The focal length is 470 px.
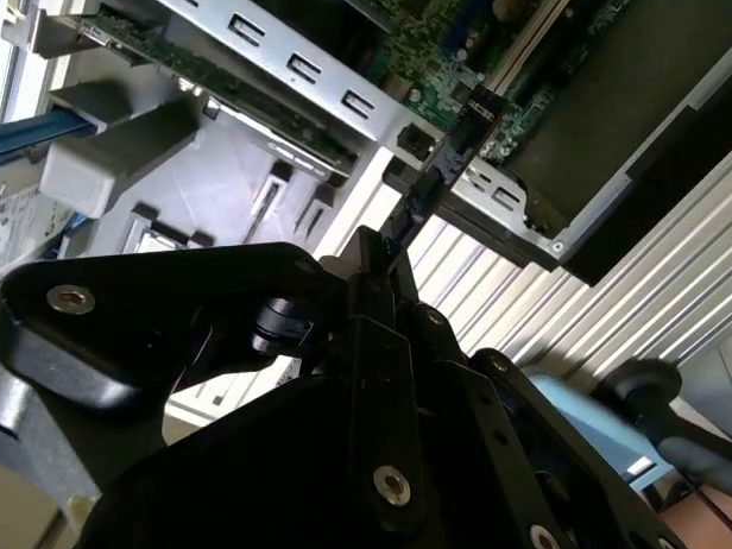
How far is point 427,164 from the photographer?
13.7cm

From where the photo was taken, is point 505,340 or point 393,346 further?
point 505,340

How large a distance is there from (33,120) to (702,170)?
33.2 centimetres

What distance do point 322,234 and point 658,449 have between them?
351 millimetres

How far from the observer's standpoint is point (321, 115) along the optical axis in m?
0.325

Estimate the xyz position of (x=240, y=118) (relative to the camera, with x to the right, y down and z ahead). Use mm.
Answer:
(-69, -86, 256)

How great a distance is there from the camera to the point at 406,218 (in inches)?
5.53

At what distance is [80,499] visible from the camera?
62 mm

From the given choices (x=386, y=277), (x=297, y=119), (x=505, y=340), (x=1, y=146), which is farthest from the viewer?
(x=505, y=340)

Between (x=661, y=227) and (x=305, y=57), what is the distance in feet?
1.128

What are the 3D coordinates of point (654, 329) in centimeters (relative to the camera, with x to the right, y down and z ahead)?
(26.5, 5.1, 43.2)

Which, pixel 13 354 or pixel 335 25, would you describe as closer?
pixel 13 354

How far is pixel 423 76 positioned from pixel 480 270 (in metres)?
0.164

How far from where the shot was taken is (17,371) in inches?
2.65

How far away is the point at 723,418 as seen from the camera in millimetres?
717

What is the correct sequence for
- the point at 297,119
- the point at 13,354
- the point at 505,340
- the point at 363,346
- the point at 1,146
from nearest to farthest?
the point at 13,354, the point at 363,346, the point at 1,146, the point at 297,119, the point at 505,340

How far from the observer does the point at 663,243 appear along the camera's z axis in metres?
0.388

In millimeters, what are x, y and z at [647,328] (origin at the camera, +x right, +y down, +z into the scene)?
(258, 50, 431)

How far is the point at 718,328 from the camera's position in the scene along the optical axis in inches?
17.13

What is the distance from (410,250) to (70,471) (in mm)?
336

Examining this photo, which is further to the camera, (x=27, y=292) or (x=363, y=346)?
(x=363, y=346)

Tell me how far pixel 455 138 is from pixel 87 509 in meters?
0.115

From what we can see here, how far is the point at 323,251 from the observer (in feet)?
1.258
